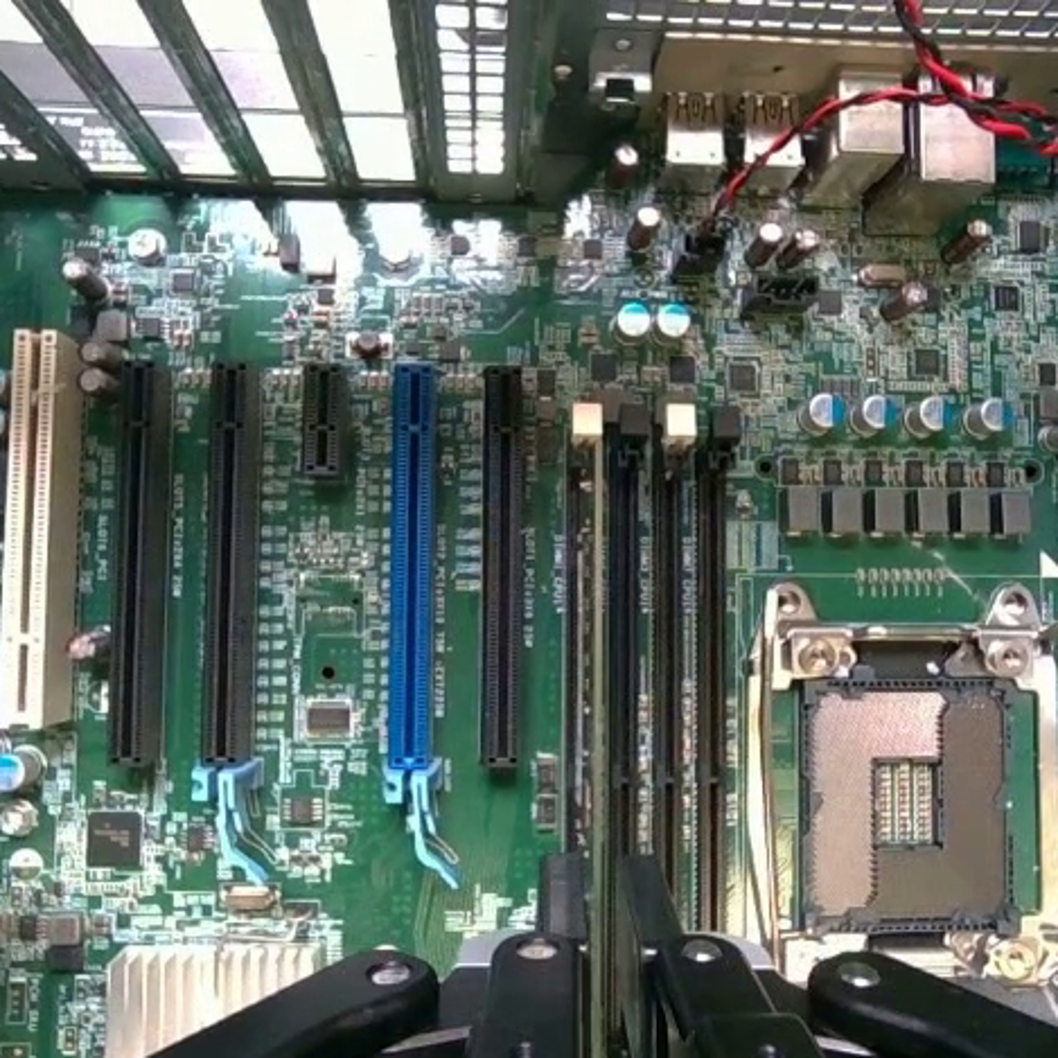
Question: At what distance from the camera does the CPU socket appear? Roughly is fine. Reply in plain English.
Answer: Relative to the camera, the CPU socket sits at a depth of 210 mm.

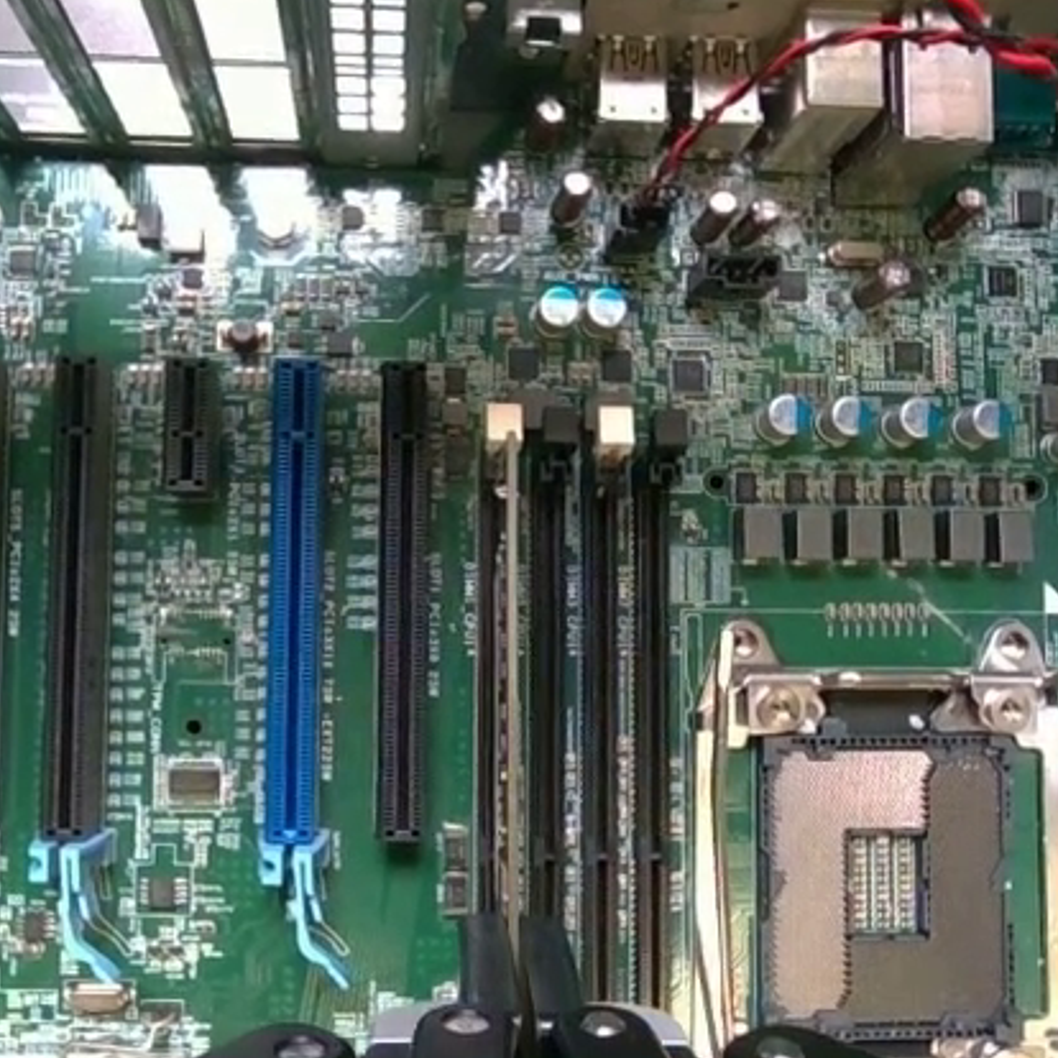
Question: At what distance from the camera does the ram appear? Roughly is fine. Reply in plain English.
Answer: Relative to the camera, the ram sits at a depth of 194 mm.

